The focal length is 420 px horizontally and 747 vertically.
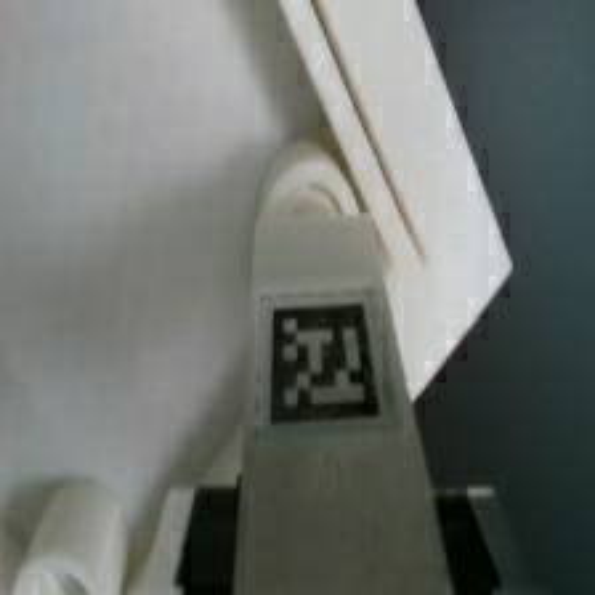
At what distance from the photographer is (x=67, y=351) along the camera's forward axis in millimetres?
153

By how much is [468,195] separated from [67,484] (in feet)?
0.508

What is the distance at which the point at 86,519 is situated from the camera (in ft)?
0.506

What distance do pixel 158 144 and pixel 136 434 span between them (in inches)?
2.49

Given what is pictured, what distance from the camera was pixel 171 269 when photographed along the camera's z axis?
0.490 feet

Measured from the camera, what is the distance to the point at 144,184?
143 mm

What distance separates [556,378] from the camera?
17.1 cm

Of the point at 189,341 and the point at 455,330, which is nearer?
the point at 455,330

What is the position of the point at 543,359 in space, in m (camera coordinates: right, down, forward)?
(0.097, 0.015, 0.169)

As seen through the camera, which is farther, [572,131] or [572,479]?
[572,479]

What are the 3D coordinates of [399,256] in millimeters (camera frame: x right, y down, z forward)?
(30, -6, 126)

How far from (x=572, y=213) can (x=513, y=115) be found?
0.033m

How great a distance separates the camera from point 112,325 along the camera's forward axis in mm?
152

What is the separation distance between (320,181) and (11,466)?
5.27 inches

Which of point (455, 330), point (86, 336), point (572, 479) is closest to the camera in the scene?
point (455, 330)

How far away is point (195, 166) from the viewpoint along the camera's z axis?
0.469ft

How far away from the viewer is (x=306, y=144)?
136mm

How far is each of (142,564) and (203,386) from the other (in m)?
0.052

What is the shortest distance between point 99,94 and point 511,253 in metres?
0.149

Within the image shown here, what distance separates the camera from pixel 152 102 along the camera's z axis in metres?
0.139

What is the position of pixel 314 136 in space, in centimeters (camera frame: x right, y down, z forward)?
(0.4, -3.0, 14.2)

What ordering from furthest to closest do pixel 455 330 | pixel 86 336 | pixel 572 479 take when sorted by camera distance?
pixel 572 479 > pixel 86 336 > pixel 455 330
